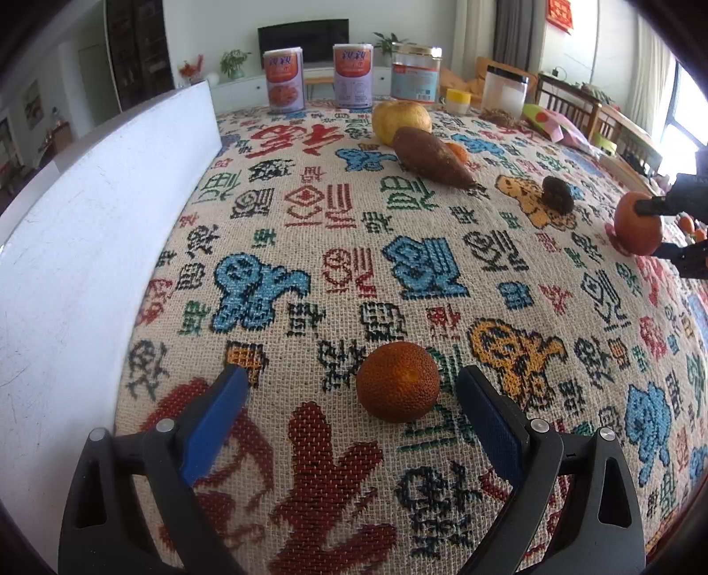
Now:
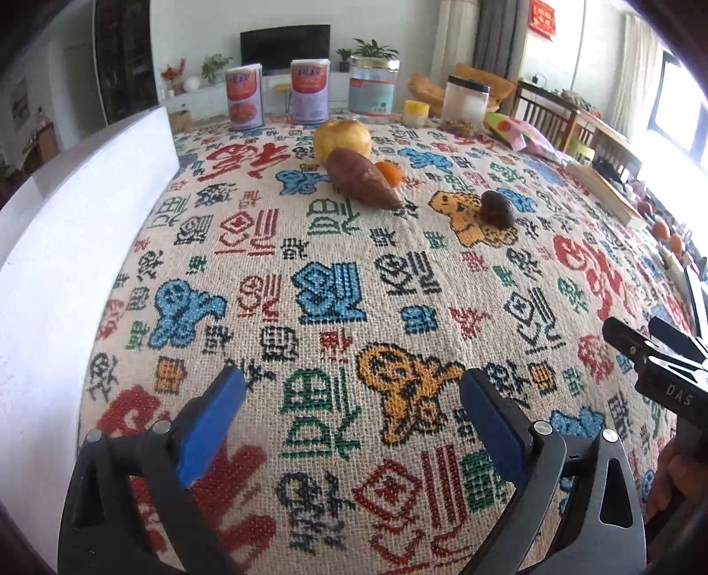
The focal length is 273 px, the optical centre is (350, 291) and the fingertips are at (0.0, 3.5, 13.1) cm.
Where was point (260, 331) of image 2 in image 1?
[358, 307]
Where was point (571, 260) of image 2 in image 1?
[622, 246]
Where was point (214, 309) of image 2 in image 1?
[296, 285]
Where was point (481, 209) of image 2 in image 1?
[543, 195]
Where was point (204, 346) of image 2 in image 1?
[288, 327]
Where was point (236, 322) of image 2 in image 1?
[326, 299]
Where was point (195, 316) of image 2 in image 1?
[271, 292]
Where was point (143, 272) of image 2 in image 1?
[194, 247]
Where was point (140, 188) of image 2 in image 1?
[180, 164]
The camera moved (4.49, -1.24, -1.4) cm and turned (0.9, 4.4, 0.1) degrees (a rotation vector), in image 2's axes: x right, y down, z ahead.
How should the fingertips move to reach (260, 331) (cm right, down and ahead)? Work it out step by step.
In image 1: (358, 307)
Lens distortion: small
Without the rotation = (358, 307) rotated by (-0.9, -4.4, -0.1) degrees = (337, 311)
Shift in x = 337 - 260 = 77 px
Pixels from centre = 337 - 350 = -13 px
Depth = (focal length · move right - pixels from centre · move ahead) / shift = (273 · 4.49 - (-13) · (-1.4)) / 77 = (1225.77 - 18.2) / 77 = 1207.57 / 77 = 15.7 cm
Right of the camera ≈ -5.5 cm
Down from the camera ≈ 2.4 cm
Offset = (right, down, depth) - fingertips = (-5.5, 2.4, 15.7) - (0.0, 3.5, 13.1) = (-5.5, -1.1, 2.6) cm
Between the fingers? no
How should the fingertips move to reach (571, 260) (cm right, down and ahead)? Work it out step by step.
In image 1: (622, 246)
Lens distortion: too large to triangulate
Depth ≈ 21.2 cm
Right of the camera ≈ 22.9 cm
Down from the camera ≈ -3.3 cm
Offset = (right, down, depth) - fingertips = (22.9, -3.3, 21.2) - (0.0, 3.5, 13.1) = (22.9, -6.8, 8.1) cm
Between the fingers? no
